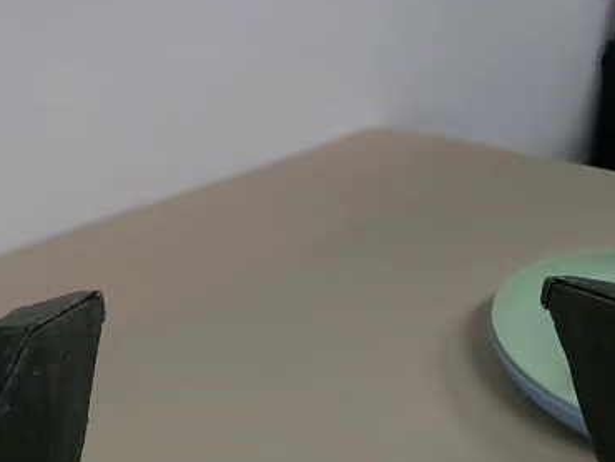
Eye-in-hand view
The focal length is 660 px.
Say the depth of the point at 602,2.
~102.3 centimeters
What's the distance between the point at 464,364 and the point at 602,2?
~83.4 centimeters
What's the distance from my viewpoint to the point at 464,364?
~39.7 centimeters
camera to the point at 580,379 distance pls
~9.9 centimeters
